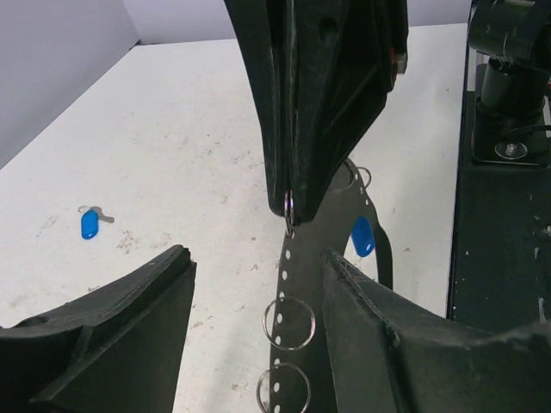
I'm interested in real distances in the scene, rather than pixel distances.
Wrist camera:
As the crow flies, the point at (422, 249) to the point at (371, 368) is 12.1in.
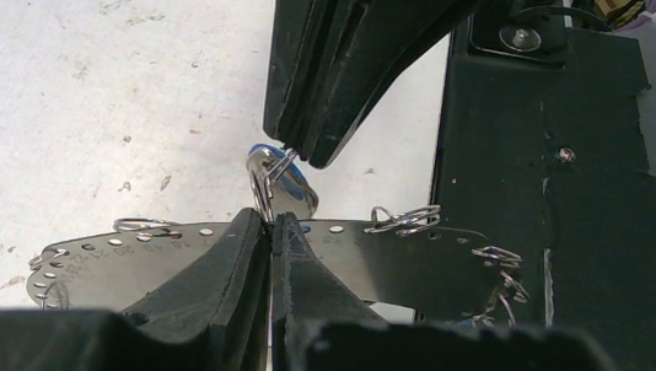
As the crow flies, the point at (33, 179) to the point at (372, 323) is 13.1in.
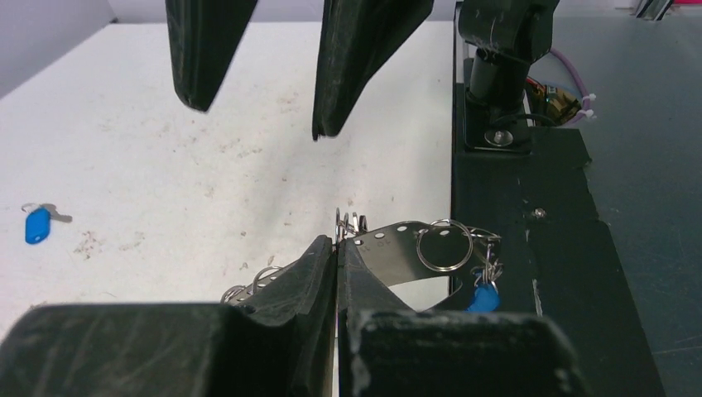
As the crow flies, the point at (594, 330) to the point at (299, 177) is 11.7in.
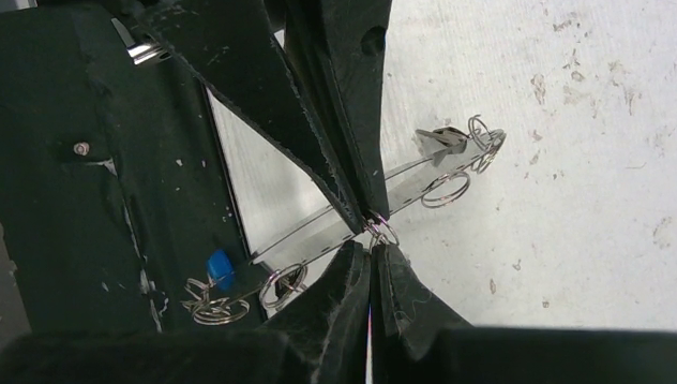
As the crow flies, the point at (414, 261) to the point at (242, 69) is 9.6in.
